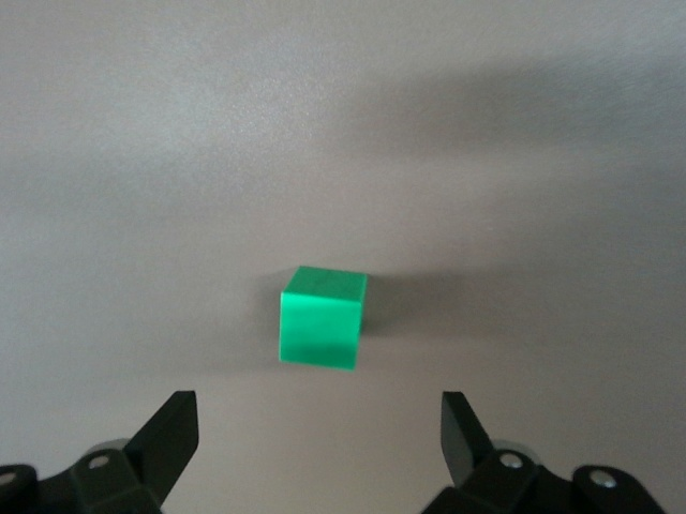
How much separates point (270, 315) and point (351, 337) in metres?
0.059

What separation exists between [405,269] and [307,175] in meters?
0.065

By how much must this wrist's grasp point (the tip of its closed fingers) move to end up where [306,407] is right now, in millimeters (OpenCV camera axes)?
(-13, 21, 73)

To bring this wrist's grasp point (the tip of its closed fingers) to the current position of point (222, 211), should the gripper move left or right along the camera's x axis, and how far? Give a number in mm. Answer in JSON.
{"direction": "left", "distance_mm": 51}

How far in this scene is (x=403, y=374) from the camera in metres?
0.221

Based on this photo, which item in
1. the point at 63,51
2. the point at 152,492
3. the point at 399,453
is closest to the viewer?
the point at 152,492

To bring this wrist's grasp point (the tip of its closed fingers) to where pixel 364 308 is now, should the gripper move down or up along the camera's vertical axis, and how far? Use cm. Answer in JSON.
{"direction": "up", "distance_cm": 3.8}

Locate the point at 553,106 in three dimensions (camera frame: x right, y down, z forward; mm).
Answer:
(86, -64, 171)

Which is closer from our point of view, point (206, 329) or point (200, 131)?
point (200, 131)

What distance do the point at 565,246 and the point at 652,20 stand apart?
92 mm

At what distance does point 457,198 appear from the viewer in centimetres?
18.9

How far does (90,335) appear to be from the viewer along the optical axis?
244 mm

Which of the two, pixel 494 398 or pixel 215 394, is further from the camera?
pixel 215 394

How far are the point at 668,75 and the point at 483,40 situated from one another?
0.072m

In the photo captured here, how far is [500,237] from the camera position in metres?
0.191

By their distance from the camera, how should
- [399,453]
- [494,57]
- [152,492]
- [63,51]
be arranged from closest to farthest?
[152,492] → [494,57] → [63,51] → [399,453]

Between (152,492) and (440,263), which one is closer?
(152,492)

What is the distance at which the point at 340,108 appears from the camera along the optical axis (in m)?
0.183

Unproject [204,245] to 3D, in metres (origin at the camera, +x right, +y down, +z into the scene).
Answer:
(-0.073, -0.008, 0.214)

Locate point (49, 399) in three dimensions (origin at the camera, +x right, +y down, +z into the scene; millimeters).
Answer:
(-191, 89, 265)

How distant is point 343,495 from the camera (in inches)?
10.03

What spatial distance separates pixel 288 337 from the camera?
7.28 inches

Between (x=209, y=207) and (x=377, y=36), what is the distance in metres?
0.111

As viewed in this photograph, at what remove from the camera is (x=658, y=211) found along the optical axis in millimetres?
177

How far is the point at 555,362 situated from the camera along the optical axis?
207mm

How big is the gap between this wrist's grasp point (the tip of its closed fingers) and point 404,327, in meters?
0.069

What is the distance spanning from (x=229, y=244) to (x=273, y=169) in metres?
0.046
